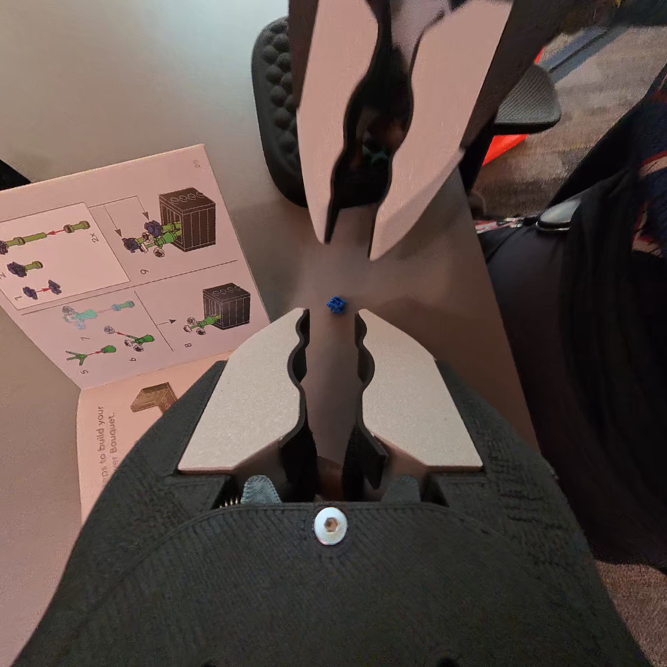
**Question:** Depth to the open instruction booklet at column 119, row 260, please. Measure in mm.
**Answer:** 135

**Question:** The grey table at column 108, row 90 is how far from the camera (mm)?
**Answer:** 240

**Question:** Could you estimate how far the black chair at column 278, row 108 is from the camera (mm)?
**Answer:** 197

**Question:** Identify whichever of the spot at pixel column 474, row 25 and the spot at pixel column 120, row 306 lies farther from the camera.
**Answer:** spot at pixel column 120, row 306

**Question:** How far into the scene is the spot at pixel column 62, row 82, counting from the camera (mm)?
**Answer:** 245

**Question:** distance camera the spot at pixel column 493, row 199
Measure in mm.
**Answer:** 1010

